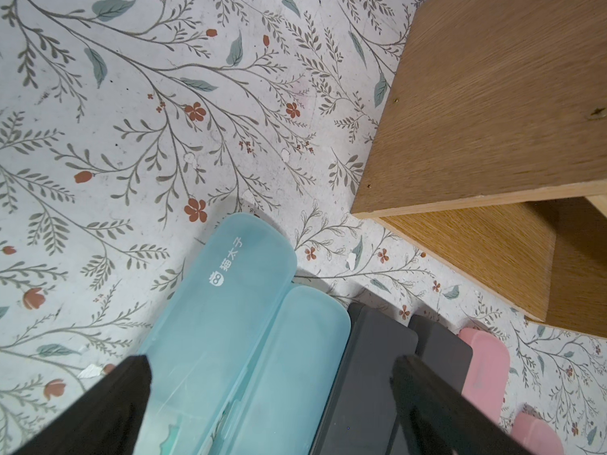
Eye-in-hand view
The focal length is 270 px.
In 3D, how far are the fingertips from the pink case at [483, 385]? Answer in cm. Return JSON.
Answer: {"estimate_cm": 34.4}
